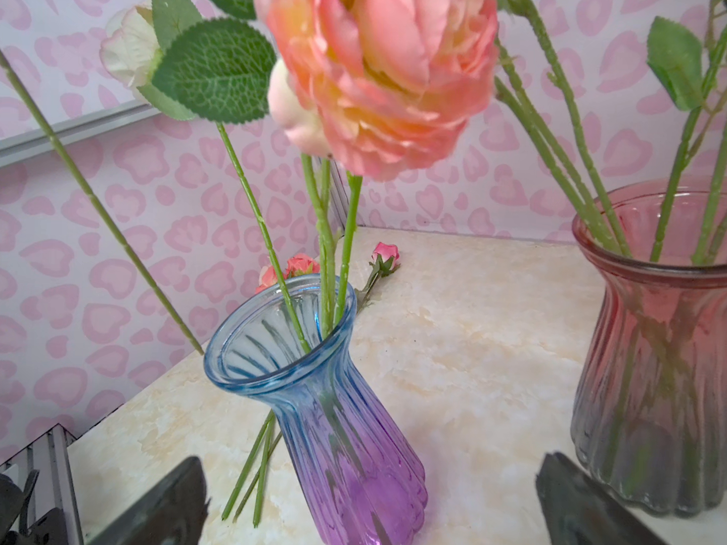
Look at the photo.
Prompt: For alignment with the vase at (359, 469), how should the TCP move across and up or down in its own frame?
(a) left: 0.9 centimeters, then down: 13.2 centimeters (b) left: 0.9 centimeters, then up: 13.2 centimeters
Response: a

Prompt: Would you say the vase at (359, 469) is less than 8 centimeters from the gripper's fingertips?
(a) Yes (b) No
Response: b

